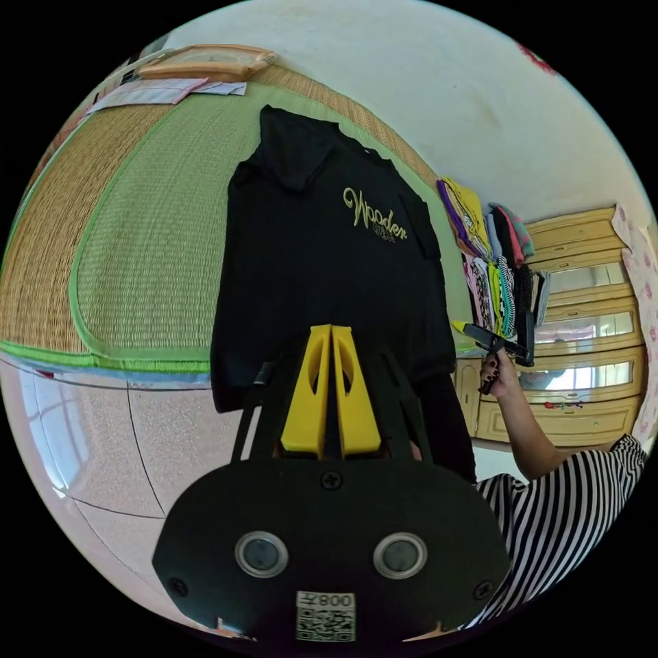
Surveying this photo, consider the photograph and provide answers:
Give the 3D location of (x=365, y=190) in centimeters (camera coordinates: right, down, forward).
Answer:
(8.1, -33.7, 37.2)

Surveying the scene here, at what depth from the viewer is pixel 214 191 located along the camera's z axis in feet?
0.615

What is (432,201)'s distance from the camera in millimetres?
653

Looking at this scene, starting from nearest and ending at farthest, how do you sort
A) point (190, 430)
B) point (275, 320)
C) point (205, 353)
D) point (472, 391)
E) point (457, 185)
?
point (205, 353) < point (275, 320) < point (190, 430) < point (457, 185) < point (472, 391)

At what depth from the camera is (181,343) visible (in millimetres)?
166

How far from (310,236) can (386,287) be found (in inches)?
7.24

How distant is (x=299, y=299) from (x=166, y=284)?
0.541 ft

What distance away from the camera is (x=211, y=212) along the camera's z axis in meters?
0.186

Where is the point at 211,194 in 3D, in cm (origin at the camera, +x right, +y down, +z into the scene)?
(-15.8, -18.7, 18.5)

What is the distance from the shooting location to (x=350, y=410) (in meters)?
0.073

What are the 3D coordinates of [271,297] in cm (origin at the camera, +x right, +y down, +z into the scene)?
(-7.3, -4.7, 22.9)

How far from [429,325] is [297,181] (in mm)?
430

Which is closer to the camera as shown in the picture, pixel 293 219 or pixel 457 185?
pixel 293 219

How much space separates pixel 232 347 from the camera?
7.67 inches

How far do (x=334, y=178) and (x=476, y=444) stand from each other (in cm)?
220.9

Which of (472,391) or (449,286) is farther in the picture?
(472,391)

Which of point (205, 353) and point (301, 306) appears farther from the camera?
point (301, 306)

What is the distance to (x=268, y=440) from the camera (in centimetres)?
6.1

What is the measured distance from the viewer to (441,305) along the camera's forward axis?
51.1 cm

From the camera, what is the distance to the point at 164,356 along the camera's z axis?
0.154 meters

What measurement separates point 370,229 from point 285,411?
39.6 cm

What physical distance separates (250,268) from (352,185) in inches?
12.44

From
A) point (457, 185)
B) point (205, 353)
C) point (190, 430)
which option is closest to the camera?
point (205, 353)
